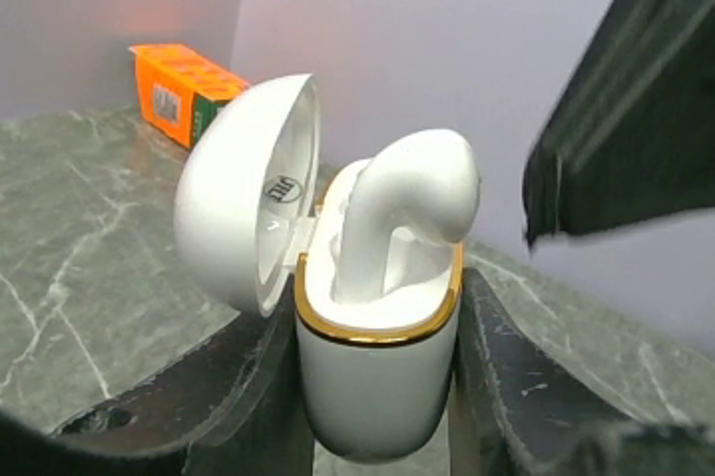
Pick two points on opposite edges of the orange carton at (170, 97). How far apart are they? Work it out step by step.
Actual size ~ 9.2 cm
Edge pixels: (155, 123), (197, 53)
Apparent size = sqrt((197 - 155)**2 + (123 - 53)**2) = 82 px
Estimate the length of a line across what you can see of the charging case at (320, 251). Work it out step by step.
Actual size ~ 5.4 cm
Edge pixels: (217, 117), (442, 409)
Apparent size = sqrt((442 - 217)**2 + (409 - 117)**2) = 369 px
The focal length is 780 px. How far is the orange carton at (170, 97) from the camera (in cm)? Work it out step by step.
Depth = focal length * actual size / apparent size = 780 * 9.2 / 82 = 87.5 cm
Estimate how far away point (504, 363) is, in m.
0.10
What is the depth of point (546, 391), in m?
0.09
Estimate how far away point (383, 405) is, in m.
0.11
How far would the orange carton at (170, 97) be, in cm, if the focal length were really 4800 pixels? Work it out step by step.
Depth = focal length * actual size / apparent size = 4800 * 9.2 / 82 = 538.5 cm
